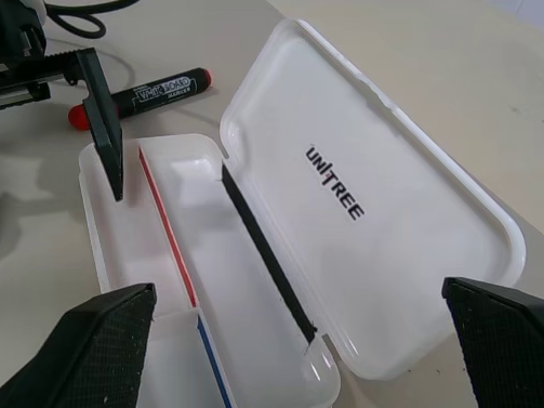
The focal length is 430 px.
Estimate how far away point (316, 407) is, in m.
0.183
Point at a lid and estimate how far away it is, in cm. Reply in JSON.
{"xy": [368, 215], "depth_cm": 19.5}
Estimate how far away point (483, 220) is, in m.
0.156
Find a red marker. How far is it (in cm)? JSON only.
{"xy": [155, 94], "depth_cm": 32.3}
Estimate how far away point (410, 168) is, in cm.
18.0
